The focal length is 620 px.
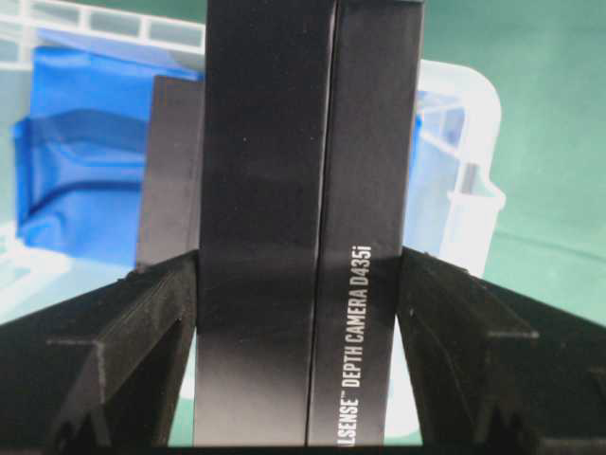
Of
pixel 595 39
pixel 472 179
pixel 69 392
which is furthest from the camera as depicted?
pixel 595 39

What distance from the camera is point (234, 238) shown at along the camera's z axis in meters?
0.139

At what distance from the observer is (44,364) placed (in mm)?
83

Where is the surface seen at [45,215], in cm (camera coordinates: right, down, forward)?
(-18.4, -1.5, 44.7)

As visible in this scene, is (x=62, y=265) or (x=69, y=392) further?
(x=62, y=265)

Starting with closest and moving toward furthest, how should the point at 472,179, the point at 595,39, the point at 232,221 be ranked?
1. the point at 232,221
2. the point at 472,179
3. the point at 595,39

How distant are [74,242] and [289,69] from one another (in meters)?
0.370

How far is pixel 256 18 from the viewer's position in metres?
0.128

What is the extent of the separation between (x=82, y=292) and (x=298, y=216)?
35.4cm

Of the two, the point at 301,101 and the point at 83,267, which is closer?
the point at 301,101

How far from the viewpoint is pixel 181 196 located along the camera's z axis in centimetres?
36.1

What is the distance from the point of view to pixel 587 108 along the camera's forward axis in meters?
0.432

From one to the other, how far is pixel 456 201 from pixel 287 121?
182 millimetres

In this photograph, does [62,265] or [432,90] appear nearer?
[432,90]

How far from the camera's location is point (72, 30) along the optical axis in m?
0.296

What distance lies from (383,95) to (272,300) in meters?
0.052

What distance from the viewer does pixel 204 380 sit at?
0.145m

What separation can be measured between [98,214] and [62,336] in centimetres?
38.1

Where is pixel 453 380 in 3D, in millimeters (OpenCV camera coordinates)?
(29, 27, 115)

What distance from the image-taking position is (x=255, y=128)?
0.134 meters

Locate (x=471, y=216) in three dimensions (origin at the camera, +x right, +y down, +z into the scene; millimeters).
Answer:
(83, -9, 298)

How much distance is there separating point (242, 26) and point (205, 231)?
0.045 meters

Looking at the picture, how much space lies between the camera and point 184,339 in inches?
5.27
